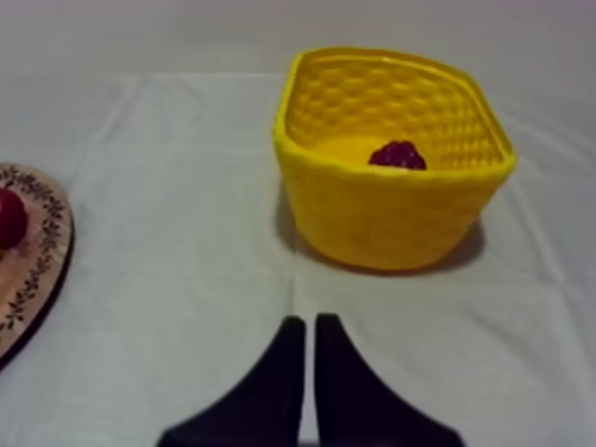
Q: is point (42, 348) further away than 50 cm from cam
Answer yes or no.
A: No
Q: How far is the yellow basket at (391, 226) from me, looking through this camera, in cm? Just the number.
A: 31.3
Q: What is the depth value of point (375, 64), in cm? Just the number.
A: 44.7
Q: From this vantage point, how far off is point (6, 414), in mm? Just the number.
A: 251
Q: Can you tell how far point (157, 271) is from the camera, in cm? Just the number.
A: 35.4
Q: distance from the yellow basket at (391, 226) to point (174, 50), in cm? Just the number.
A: 46.3
